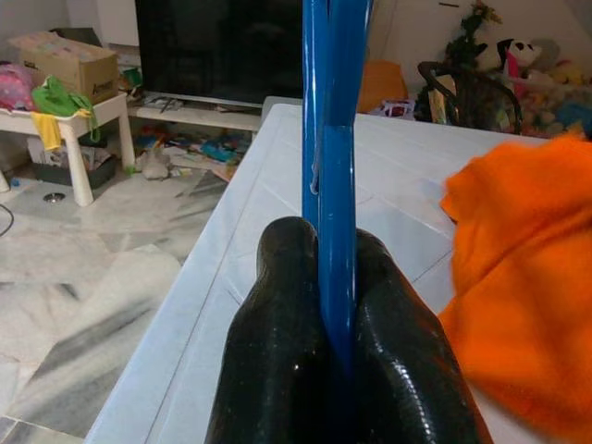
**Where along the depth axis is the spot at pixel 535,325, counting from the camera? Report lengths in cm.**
22.1 centimeters

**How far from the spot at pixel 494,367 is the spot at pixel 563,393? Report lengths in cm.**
3.3 centimeters

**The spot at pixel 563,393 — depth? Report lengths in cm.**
19.2 centimeters

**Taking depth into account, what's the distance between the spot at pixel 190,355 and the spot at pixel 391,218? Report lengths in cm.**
25.3 centimeters

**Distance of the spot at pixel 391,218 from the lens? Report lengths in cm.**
39.9 centimeters

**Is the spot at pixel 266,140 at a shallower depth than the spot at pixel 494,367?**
Nope

